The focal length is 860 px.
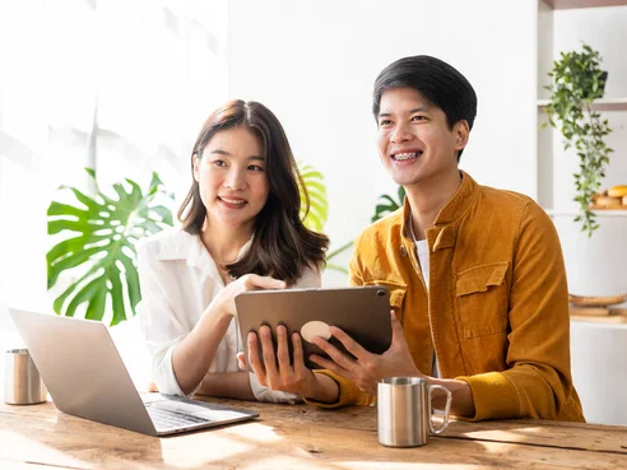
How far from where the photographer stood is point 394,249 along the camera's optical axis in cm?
219

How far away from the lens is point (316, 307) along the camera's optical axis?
5.13 ft

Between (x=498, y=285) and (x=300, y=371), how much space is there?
1.90 ft

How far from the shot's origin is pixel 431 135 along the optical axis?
6.90ft

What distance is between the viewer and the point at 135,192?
340 cm

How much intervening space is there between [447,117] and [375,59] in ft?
6.95

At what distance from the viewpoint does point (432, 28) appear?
402cm

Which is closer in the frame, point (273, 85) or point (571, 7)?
point (571, 7)

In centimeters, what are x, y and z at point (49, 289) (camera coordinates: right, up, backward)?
(-101, -21, -324)

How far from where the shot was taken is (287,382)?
173cm

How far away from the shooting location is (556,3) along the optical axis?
3.54 metres

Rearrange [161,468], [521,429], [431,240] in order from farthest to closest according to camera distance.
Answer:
[431,240], [521,429], [161,468]

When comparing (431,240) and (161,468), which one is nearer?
(161,468)

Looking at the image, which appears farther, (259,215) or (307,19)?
(307,19)

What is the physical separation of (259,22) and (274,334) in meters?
3.10

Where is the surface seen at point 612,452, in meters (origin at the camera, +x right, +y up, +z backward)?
(0.50, -0.36, -1.44)

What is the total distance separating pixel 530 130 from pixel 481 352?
78.8 inches

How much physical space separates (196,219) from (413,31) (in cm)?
217

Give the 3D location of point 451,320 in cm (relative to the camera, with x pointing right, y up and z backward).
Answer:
(34, -21, -209)

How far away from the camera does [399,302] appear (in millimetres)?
2151

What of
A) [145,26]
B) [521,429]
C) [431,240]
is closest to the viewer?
[521,429]

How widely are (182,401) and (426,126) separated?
0.88 meters

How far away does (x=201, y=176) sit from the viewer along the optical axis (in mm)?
2204
